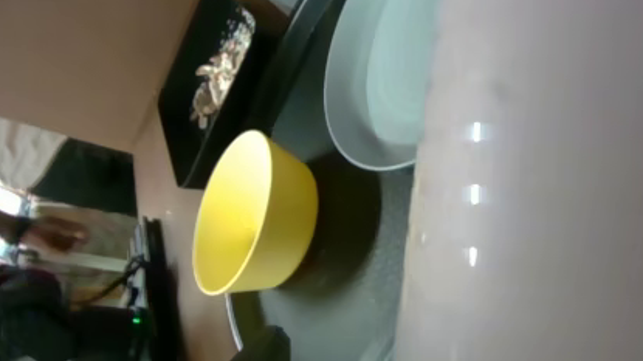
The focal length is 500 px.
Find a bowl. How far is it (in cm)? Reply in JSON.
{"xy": [276, 175], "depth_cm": 32.7}
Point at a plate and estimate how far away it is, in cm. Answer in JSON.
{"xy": [380, 59], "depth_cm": 34.7}
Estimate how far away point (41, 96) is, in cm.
85.4
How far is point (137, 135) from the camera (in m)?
0.960
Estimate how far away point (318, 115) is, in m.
0.402
